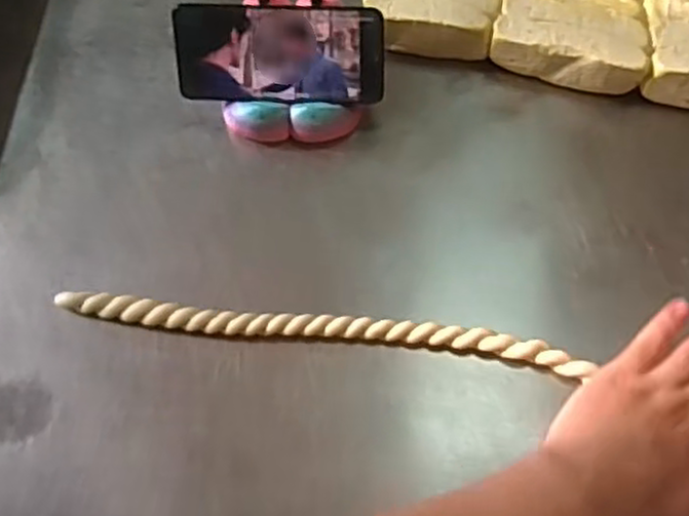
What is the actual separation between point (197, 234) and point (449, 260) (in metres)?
0.189

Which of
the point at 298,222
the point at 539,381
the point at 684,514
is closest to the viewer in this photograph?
the point at 684,514

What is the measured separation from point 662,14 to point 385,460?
421mm

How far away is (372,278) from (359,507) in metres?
0.156

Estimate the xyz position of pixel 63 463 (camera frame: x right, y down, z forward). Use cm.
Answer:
(-17.5, 12.6, 51.1)

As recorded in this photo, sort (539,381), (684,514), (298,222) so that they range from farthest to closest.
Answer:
(298,222) > (539,381) > (684,514)

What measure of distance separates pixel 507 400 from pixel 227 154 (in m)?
0.292

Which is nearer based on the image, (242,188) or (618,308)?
(618,308)

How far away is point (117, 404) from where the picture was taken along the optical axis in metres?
0.525

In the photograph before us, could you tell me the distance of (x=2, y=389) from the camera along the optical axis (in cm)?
53.1

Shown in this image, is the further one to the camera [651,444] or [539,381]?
[539,381]

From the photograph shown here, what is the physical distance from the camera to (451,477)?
0.494m

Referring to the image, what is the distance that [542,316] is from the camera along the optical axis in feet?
1.762

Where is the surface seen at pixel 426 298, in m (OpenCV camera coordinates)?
(0.061, 0.028, 0.554)

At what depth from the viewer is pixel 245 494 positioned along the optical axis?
49.4 centimetres

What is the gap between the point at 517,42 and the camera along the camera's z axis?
0.599m

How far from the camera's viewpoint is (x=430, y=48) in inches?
24.51

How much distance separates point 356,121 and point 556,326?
9.00 inches

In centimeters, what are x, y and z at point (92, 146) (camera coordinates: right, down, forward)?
(-20.2, -9.2, 62.4)

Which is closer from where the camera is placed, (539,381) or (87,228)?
(539,381)

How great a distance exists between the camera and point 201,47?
587mm

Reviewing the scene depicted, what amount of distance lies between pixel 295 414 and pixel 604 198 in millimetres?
288

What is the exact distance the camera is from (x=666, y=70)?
1.898ft
